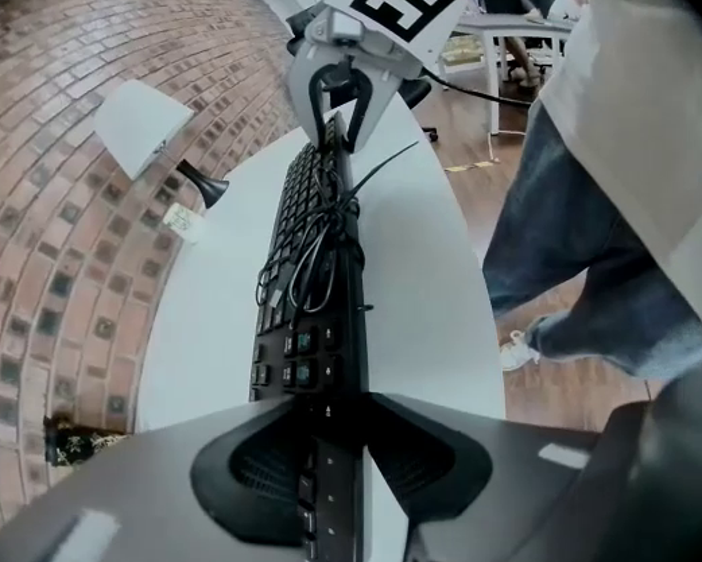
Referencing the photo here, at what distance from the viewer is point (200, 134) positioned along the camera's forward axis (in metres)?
0.533

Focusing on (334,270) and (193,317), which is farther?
(193,317)

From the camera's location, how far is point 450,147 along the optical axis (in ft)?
4.314

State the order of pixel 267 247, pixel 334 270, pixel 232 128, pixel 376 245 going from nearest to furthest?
pixel 334 270 → pixel 376 245 → pixel 267 247 → pixel 232 128

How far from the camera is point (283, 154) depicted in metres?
0.393

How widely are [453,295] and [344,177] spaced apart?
0.123 metres

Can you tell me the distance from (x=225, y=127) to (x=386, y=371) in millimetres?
1016

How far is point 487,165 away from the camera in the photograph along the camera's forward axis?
1.134m

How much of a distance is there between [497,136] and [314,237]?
1901 mm

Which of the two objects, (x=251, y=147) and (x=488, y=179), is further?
(x=488, y=179)

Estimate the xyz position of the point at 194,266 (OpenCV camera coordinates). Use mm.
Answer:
(-318, -36, 351)

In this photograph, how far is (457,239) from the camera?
156mm

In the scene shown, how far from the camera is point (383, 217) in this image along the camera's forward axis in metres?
0.197

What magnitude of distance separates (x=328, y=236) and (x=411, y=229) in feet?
0.275

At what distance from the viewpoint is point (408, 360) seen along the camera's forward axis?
0.433ft

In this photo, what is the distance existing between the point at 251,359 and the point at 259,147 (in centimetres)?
102.3

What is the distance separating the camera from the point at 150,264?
0.369 metres

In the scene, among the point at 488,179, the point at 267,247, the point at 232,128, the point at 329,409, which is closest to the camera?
the point at 329,409

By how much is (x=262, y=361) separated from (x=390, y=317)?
0.100 m

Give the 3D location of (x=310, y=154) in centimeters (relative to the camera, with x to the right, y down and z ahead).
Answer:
(-4.3, -14.3, 20.8)

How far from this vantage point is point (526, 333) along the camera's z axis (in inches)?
24.63

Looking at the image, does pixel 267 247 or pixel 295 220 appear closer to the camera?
pixel 295 220

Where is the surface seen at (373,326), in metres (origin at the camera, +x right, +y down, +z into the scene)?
(0.018, 0.035, 0.153)
